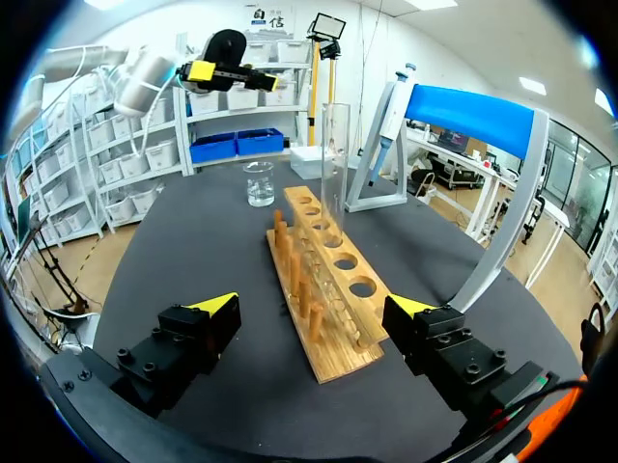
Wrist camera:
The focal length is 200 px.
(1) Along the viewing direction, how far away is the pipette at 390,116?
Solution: 26.8cm
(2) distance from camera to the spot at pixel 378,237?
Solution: 34.3cm
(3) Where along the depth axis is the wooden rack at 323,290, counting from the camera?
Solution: 23.0cm
